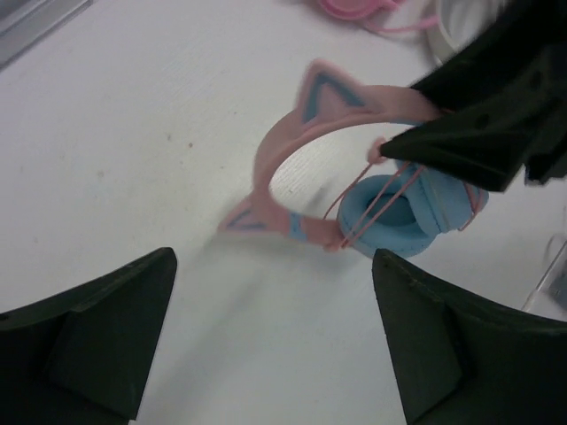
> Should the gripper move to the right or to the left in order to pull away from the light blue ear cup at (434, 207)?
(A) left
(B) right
A
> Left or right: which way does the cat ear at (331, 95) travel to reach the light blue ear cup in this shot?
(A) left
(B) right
B
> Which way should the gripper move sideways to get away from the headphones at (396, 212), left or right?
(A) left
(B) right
A
